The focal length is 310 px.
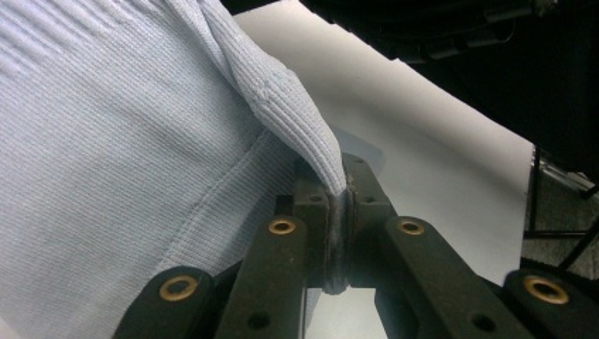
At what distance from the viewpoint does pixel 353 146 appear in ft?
0.661

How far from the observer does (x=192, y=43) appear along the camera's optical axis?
10.8 cm

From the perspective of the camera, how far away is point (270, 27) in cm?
24.8

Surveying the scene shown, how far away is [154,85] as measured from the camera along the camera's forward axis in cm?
10.4

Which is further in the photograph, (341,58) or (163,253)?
(341,58)

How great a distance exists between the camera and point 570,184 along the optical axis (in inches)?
40.01

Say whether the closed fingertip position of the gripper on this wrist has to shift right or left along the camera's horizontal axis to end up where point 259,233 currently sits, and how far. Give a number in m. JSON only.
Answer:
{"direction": "left", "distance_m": 0.019}

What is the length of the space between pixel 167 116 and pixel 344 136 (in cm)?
12.5

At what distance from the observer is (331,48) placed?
0.247 metres

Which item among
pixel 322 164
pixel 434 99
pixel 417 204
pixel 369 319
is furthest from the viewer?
pixel 434 99

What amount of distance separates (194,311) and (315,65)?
0.212 meters

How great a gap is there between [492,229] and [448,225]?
3.0cm

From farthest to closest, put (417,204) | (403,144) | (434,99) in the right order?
(434,99), (403,144), (417,204)

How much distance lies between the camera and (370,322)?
0.153 m

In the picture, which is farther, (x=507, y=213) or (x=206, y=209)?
(x=507, y=213)

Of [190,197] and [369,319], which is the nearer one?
[190,197]

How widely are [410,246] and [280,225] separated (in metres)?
0.030

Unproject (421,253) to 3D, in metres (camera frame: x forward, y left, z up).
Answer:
(0.063, -0.025, -0.017)

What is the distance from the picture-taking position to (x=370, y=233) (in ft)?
0.267

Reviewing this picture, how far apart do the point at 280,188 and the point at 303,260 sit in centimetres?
6.2

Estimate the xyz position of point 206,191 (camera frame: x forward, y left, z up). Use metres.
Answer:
(0.113, 0.034, -0.008)

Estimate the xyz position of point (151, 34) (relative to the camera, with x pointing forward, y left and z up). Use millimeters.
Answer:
(103, 50, 46)

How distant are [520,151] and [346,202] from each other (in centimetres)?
20.3

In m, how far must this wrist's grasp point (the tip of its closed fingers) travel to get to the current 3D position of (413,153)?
0.119

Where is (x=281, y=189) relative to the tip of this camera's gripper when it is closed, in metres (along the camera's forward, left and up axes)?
(0.010, 0.017, -0.001)

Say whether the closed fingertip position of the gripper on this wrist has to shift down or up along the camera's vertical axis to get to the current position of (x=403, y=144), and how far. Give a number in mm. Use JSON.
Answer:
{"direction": "up", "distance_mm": 25}

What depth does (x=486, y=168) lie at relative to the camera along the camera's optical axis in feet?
0.701
